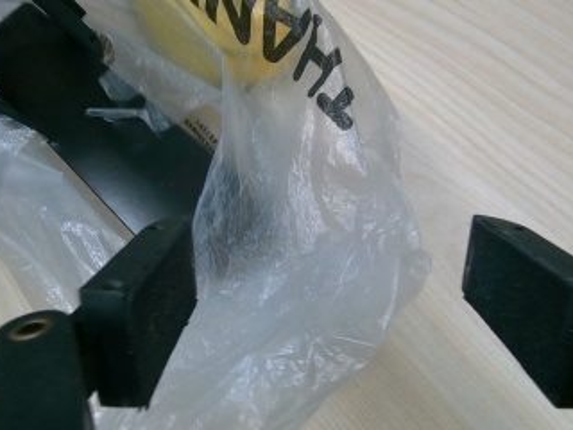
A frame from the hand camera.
Q1. Depth reading at point column 102, row 169 in inches?
A1. 9.0

Q2. What depth does the camera see point column 513, row 346 at in inches?
A2. 3.2

Q3. how far is point column 539, row 162 from point column 102, row 169 in real life
(Unit: inches)
A3. 9.8

Q4. Could you work out the distance between point column 523, row 77 and point column 529, row 20 in inches?
A4. 1.7

Q5. I'd like the distance from the camera to point column 529, row 20. (Unit: inches)
A5. 9.4

Q6. Quick one: depth of point column 523, row 77 in inches?
A6. 8.9

Q7. Checking: how far is point column 548, row 122 from point column 513, row 346 in inches?
A7. 7.3

Q8. Find the depth of point column 548, row 122. (Unit: inches)
A8. 8.5

